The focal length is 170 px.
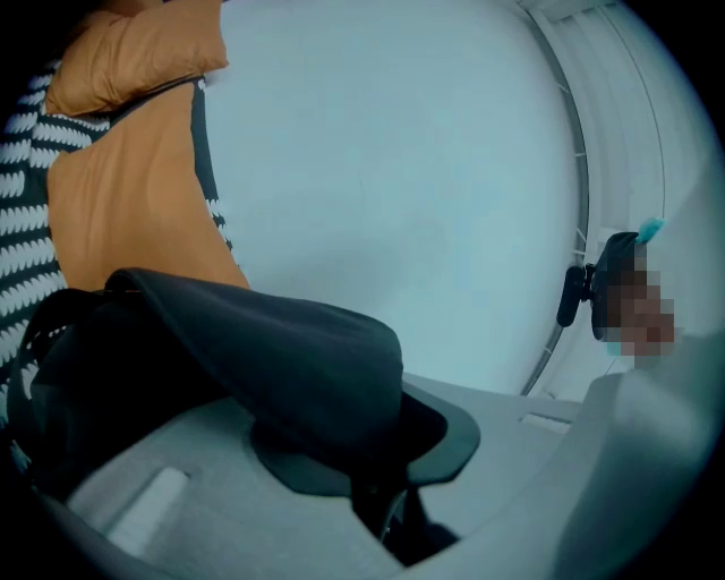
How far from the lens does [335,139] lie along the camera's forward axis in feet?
1.239

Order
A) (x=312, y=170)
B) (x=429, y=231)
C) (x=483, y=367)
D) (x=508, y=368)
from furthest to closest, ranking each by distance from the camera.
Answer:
1. (x=508, y=368)
2. (x=483, y=367)
3. (x=429, y=231)
4. (x=312, y=170)

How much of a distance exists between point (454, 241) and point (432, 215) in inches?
5.52

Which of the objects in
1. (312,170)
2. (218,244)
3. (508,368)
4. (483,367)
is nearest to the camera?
(218,244)

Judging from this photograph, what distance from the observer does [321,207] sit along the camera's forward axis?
439 mm

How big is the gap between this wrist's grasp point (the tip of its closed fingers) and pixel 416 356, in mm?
727

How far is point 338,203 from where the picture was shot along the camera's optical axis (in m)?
0.445

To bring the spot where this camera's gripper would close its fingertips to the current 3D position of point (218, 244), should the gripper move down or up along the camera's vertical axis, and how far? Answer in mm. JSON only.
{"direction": "up", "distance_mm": 144}

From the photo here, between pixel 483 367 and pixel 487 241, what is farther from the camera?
pixel 483 367

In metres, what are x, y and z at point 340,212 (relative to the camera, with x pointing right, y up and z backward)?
(-0.060, 0.211, -0.455)

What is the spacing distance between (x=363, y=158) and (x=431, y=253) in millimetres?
374

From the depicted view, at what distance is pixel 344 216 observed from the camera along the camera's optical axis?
1.518 ft

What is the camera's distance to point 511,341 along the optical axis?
987mm

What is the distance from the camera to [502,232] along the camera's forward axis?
0.613 m

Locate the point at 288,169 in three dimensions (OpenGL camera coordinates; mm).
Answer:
(-195, 315, -381)

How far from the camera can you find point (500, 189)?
0.536 meters

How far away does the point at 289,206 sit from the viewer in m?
0.417

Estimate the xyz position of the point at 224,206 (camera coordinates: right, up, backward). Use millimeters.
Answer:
(-376, 222, -369)

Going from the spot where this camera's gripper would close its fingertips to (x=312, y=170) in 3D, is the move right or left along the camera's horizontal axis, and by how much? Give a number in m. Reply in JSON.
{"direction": "left", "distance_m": 0.141}

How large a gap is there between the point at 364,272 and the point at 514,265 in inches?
31.76

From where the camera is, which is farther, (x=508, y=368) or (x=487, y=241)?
(x=508, y=368)

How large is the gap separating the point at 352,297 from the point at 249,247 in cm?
34.7

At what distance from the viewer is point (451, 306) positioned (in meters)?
0.681

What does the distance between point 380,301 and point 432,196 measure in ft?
1.294

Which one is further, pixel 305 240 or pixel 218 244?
pixel 305 240

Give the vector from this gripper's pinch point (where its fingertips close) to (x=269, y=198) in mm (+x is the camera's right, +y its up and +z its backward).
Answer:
(-257, 292, -287)

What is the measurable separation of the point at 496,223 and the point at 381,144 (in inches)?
22.25
